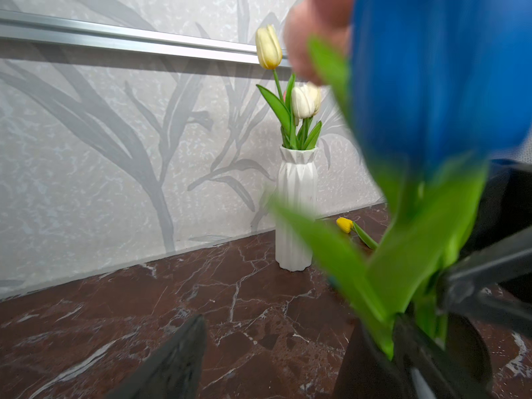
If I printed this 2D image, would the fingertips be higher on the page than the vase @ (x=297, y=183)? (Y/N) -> N
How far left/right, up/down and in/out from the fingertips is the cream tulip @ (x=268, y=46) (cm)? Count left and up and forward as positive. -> 3.6, 12.3, 28.1
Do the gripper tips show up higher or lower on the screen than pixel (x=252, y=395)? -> higher
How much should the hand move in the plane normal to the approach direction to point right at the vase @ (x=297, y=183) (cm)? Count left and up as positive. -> -0.1, -6.9
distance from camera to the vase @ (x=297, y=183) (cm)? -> 39.8
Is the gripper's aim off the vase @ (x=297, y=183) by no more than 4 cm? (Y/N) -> N
